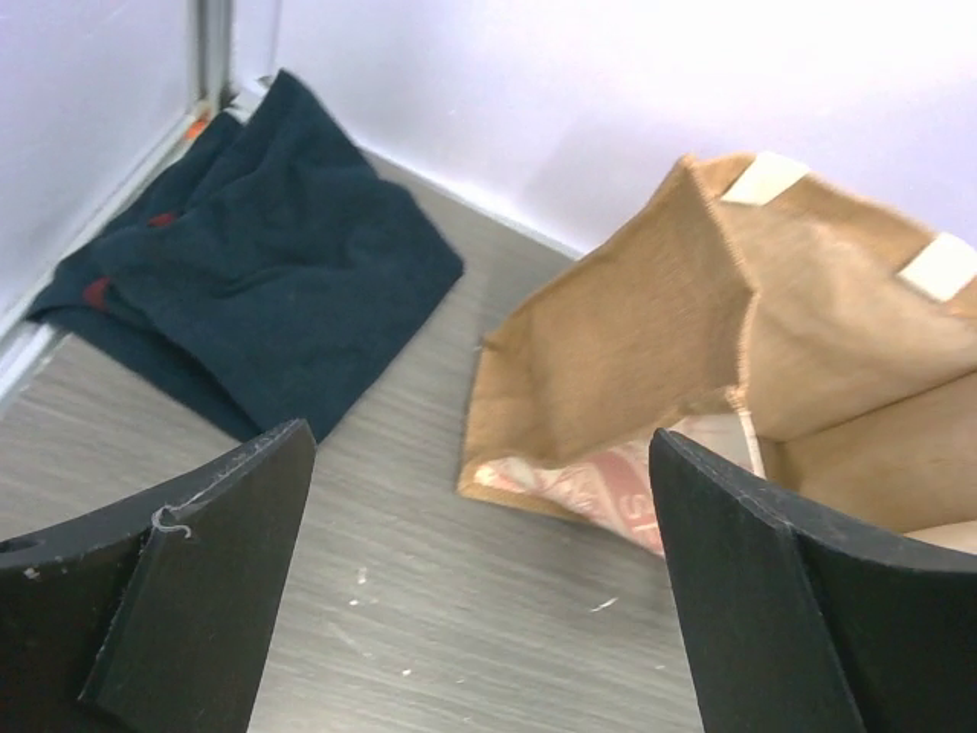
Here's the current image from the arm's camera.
The lateral correction needed for the folded dark navy cloth at (246, 275) is to the left.
